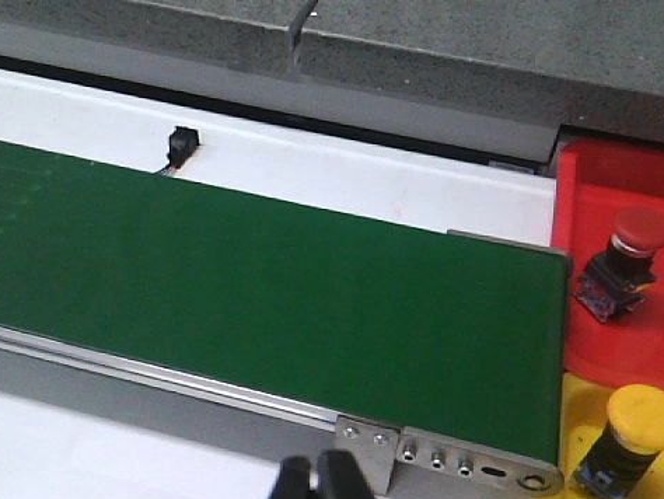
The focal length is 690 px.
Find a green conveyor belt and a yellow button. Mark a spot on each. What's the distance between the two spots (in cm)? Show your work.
Green conveyor belt: at (360, 316), depth ≈ 39.2 cm
Yellow button: at (646, 417), depth ≈ 34.4 cm
Gap in the image plane ≈ 14.7 cm
Depth gap = 39.2 − 34.4 = 4.8 cm
Distance = √(gap in the image plane² + depth gap²) = √(14.7² + 4.8²) = 15.5 cm
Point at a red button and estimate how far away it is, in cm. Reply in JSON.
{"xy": [643, 227], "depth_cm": 43.3}
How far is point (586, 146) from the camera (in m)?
0.56
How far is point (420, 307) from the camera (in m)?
0.40
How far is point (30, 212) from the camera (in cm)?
43.9
